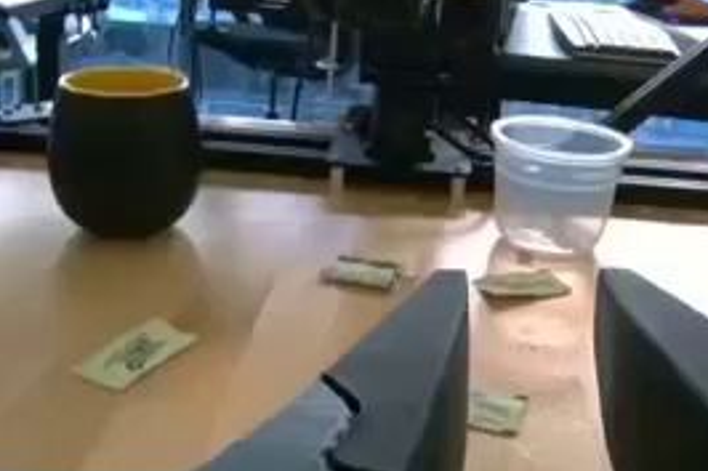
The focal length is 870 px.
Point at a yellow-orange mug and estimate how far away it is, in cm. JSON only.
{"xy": [126, 147], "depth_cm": 57.3}
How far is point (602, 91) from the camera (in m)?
1.052
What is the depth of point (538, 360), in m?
0.497
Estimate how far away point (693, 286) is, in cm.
61.6
